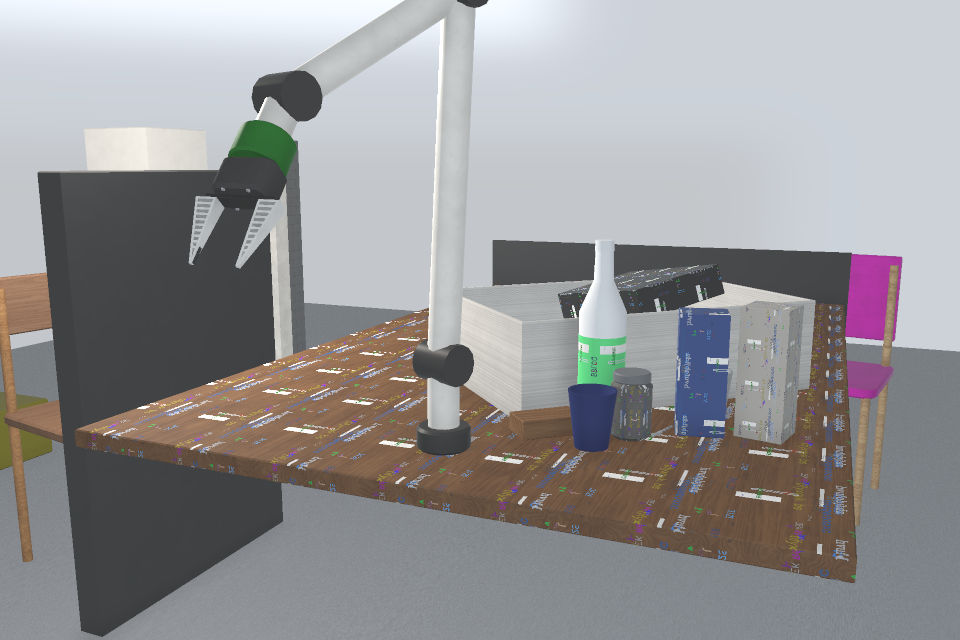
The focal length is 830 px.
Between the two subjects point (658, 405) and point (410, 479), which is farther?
point (658, 405)

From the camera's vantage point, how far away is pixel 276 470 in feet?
3.883

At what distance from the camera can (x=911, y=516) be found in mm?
2790

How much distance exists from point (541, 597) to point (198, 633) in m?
0.896

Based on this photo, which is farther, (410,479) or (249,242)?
(410,479)

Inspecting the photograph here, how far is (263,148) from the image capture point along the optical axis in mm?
980

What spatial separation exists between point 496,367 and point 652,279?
35.1 cm

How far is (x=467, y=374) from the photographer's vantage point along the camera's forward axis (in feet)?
3.985

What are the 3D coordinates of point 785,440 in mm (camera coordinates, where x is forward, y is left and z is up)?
(1272, -469, -185)

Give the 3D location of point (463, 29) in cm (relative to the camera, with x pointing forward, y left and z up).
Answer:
(113.9, 2.3, 39.9)

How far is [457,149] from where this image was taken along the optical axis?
1.160 metres

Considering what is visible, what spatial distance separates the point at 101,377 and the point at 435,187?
1237mm

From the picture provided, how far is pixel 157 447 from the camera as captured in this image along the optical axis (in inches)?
49.89

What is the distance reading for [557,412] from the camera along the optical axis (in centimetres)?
132.0

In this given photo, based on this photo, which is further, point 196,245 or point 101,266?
point 101,266

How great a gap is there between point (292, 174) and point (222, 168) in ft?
10.257

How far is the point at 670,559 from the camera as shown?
8.152 feet
